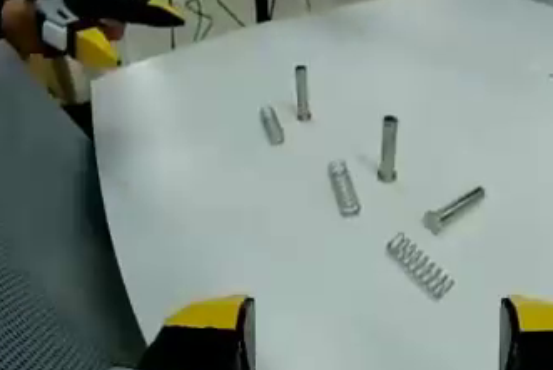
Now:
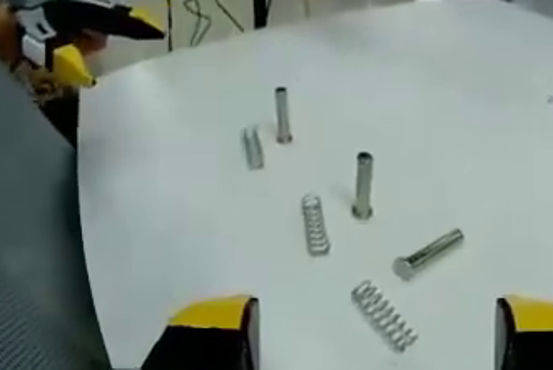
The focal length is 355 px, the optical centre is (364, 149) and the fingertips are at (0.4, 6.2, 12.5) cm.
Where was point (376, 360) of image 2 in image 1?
[404, 320]
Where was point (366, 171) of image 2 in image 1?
[392, 135]
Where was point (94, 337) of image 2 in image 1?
[123, 319]
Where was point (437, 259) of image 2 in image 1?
[463, 213]
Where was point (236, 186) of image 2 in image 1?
[258, 161]
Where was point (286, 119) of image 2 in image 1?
[305, 98]
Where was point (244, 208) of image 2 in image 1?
[271, 179]
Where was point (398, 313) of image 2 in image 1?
[433, 262]
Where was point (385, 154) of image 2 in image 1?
[403, 125]
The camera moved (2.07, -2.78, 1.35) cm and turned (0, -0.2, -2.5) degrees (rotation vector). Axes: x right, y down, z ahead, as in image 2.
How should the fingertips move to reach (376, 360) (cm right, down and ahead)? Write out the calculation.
Same point in image 1: (404, 320)
Lens distortion: too large to triangulate
Estimated depth ≈ 19.1 cm
Right of the camera ≈ 0.8 cm
Down from the camera ≈ 13.0 cm
From the fingertips = (right, down, depth) − fingertips = (0.8, 13.0, 19.1) − (0.4, 6.2, 12.5) = (0.4, 6.8, 6.6) cm
Between the fingers? no
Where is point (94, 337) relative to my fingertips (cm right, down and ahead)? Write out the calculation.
Same point in image 1: (123, 319)
Lens distortion: too large to triangulate
Estimated depth ≈ 19.3 cm
Right of the camera ≈ -21.8 cm
Down from the camera ≈ 15.2 cm
From the fingertips = (right, down, depth) − fingertips = (-21.8, 15.2, 19.3) − (0.4, 6.2, 12.5) = (-22.2, 9.0, 6.8) cm
Between the fingers? no
